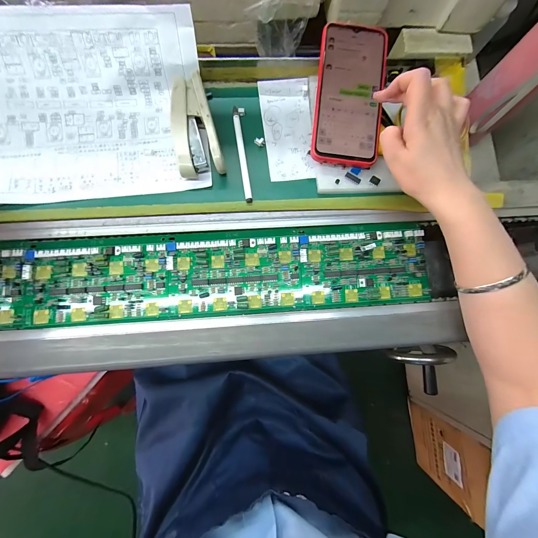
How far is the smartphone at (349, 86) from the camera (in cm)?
30.2
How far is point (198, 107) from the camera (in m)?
0.29
